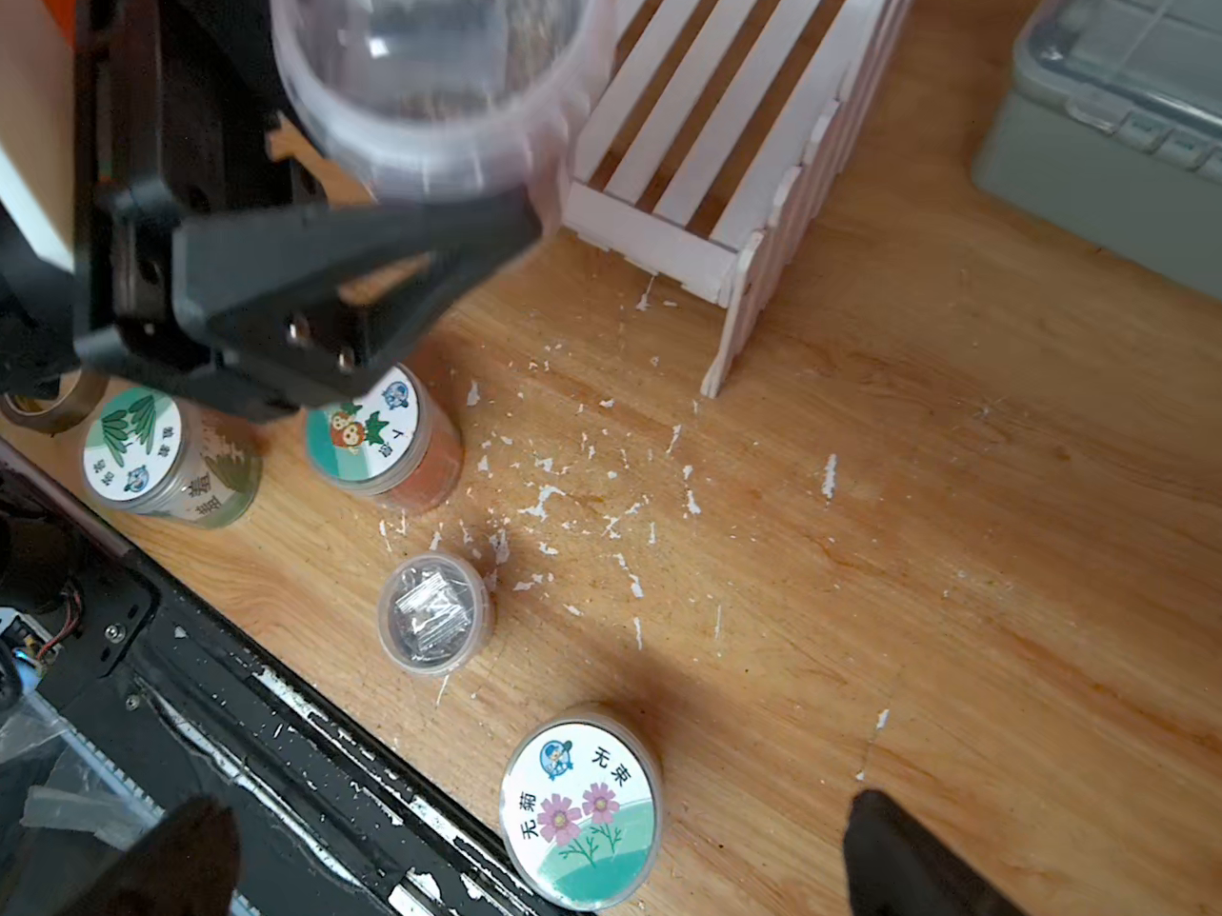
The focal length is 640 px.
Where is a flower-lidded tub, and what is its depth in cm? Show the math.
Position in the image: (581, 786)
Endpoints: (525, 879), (642, 743)
Apparent size = sqrt((642 - 525)^2 + (879 - 743)^2) = 179 px
True size: about 8.5 cm
Depth = focal length * true size / apparent size = 640 * 8.5 / 179 = 30.4 cm
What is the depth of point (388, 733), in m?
0.436
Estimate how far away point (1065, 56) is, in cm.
35.2
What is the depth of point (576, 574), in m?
0.438
